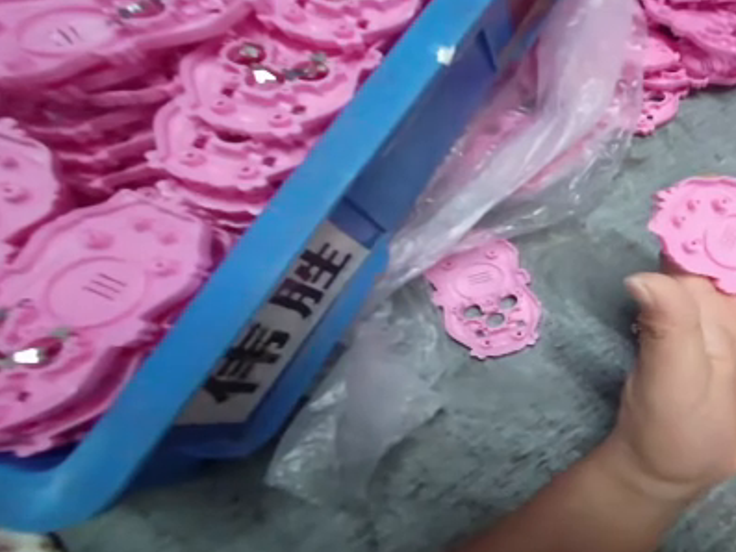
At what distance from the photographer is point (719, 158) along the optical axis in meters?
0.305

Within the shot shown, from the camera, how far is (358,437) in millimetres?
281

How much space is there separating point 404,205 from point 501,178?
5.1 centimetres

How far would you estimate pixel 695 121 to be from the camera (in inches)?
12.59

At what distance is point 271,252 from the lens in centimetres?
21.7

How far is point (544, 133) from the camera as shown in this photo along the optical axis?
0.305 meters

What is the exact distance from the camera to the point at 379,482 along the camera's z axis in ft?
1.075

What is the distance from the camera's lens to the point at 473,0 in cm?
22.2

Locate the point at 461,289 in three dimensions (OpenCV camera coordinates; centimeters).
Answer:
(4.7, 1.0, 34.4)

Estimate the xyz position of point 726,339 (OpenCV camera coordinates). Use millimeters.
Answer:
(121, 32, 186)

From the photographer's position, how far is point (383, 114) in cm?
22.0

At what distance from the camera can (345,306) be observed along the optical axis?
29.3 cm

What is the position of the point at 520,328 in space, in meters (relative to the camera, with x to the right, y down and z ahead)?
(0.074, 0.038, 0.318)
